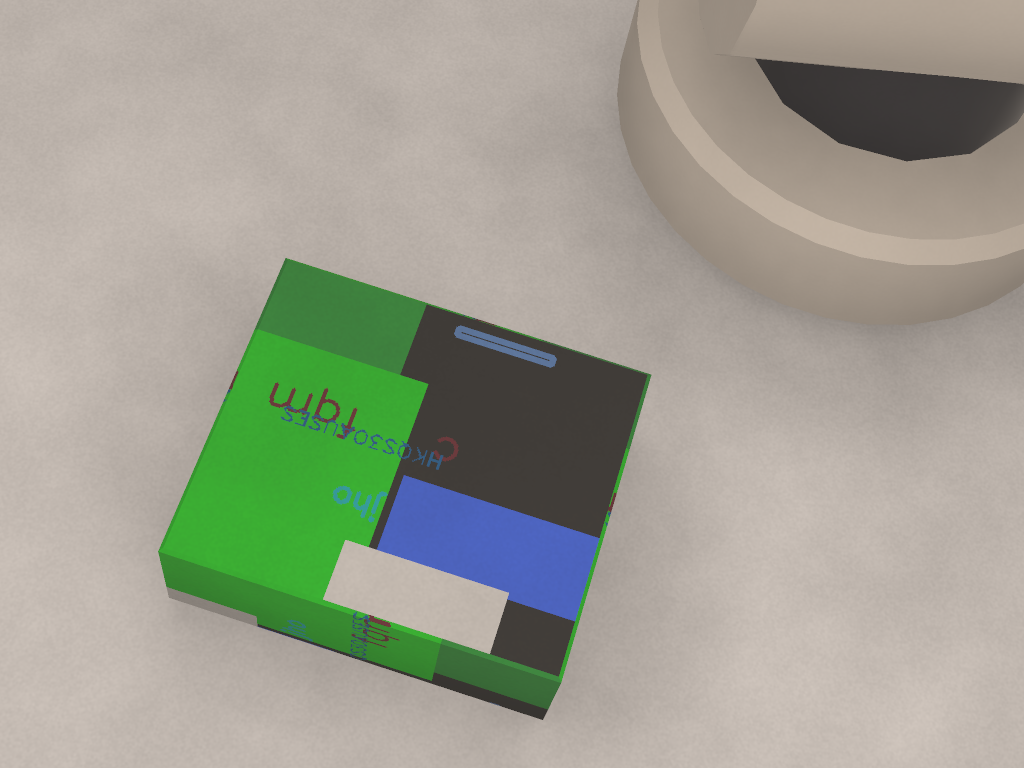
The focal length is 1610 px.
greater camera distance (the point at (x=766, y=272), the box seen at (x=407, y=488)) ... The point at (x=766, y=272)
the point at (x=18, y=718) range from camera ... 31.4 cm
the point at (x=484, y=330) depth estimate ... 33.2 cm
camera-to-point at (x=111, y=677) distance ... 31.9 cm
depth of the point at (x=726, y=45) ... 31.8 cm
